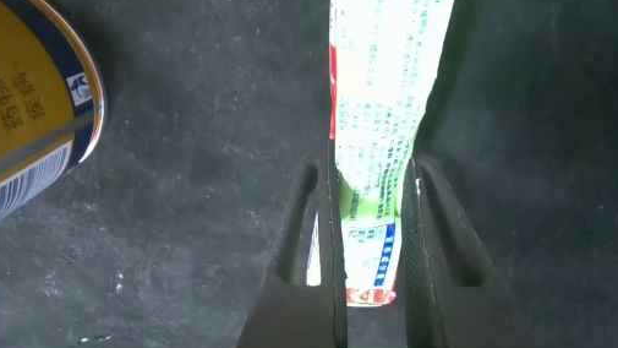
The slim green stick pack near (379, 101) appears at a camera distance of 4 inches.
Relative to the camera, the spot at (262, 110) sits at a depth of 5 inches.
From the camera's viewpoint, the farther of the spot at (96, 174) and the spot at (393, 93) is the spot at (96, 174).
The distance of the slim green stick pack near (379, 101) from the spot at (135, 169) is about 3 inches.
The spot at (242, 293) is at a depth of 6 inches.
The range from the camera to the spot at (328, 139) is 5 inches.
